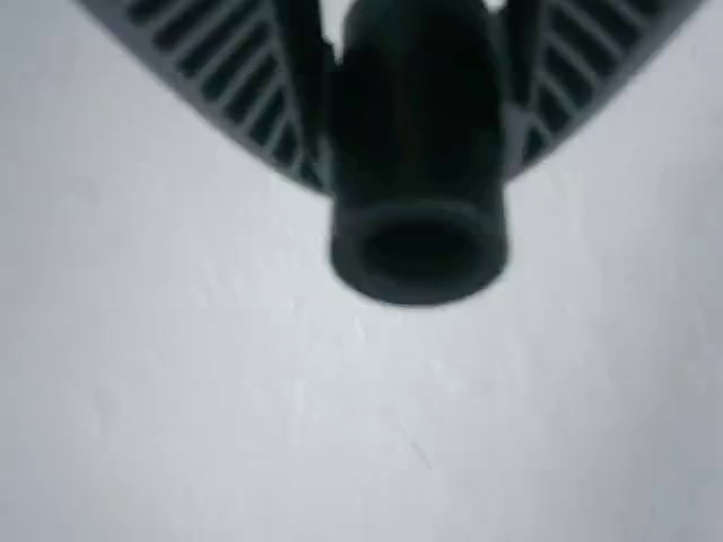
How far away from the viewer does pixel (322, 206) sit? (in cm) approximately 28.6 centimetres
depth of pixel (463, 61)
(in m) approximately 0.081 metres
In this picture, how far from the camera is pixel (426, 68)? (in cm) approximately 8.0 centimetres
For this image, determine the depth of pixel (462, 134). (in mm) approximately 77 millimetres
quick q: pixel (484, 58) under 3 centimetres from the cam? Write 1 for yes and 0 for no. 0
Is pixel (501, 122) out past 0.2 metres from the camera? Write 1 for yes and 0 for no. 0
